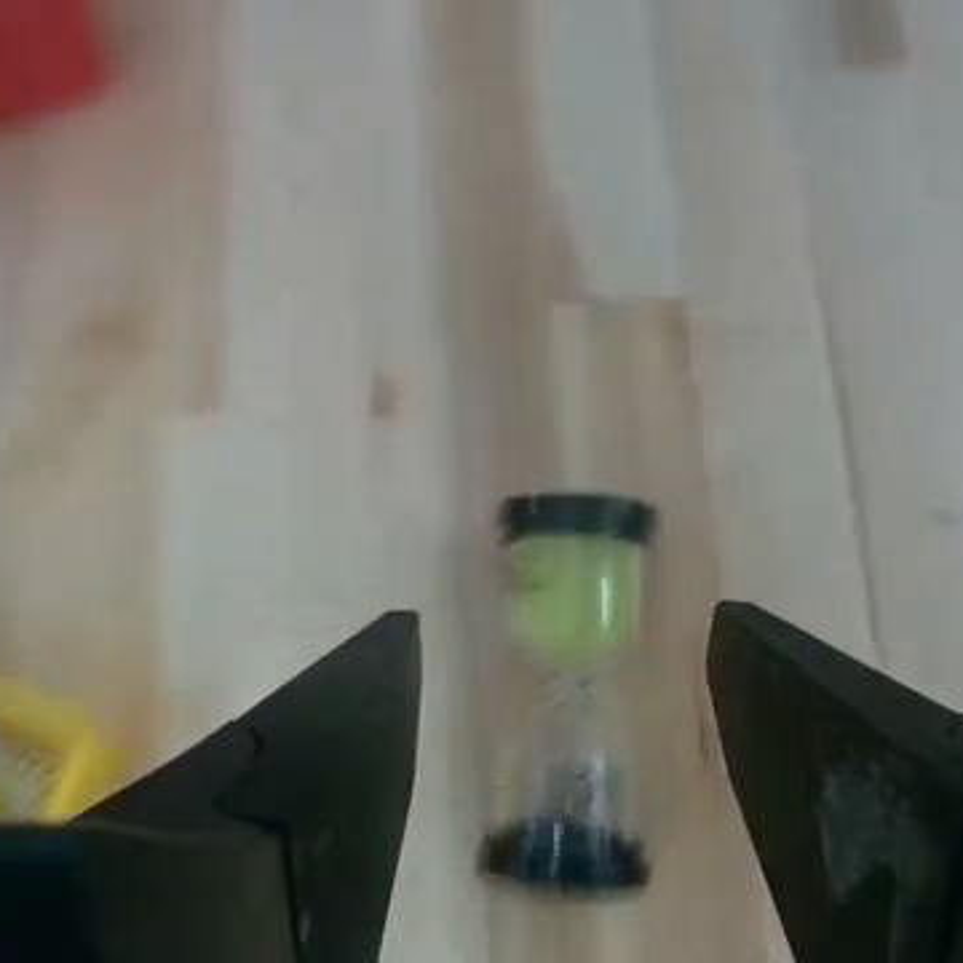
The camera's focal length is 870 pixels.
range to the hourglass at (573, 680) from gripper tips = 0.15 m
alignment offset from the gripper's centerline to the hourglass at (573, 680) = right: 0.01 m and down: 0.09 m
